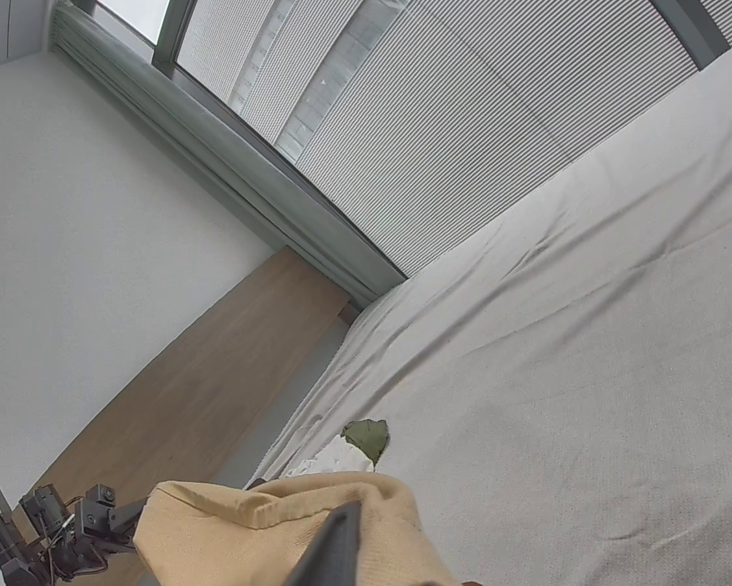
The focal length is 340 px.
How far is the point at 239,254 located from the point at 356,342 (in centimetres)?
69.5

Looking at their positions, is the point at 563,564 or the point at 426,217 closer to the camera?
the point at 563,564

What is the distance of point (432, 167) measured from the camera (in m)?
1.186

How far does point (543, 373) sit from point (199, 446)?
0.982m

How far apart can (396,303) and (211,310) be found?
2.233 ft

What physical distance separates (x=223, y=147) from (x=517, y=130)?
1.125 metres

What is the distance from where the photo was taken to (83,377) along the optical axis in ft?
2.762

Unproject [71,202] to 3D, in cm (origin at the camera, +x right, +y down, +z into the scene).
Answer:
(-118.4, -39.8, 108.1)

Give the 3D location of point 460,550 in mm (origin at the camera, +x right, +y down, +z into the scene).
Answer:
(90, 239, 256)

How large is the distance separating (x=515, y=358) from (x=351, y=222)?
1.147 m

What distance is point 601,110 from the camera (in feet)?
2.740

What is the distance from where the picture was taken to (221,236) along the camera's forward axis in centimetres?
145.0

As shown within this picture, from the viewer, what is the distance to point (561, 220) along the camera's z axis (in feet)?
2.060

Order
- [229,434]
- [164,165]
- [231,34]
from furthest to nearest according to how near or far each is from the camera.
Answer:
[164,165] → [231,34] → [229,434]

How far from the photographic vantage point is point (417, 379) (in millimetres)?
608

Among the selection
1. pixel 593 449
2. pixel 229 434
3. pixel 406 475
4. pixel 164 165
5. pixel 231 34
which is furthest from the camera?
pixel 164 165

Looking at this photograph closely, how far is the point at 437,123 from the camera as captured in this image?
109.6 centimetres

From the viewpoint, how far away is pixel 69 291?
939 millimetres

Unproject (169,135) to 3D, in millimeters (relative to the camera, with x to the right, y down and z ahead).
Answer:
(-902, -748, 1370)

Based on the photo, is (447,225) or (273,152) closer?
(447,225)

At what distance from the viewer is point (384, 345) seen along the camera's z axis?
2.950 ft

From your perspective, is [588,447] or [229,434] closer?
[588,447]

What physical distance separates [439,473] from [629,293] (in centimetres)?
31.3
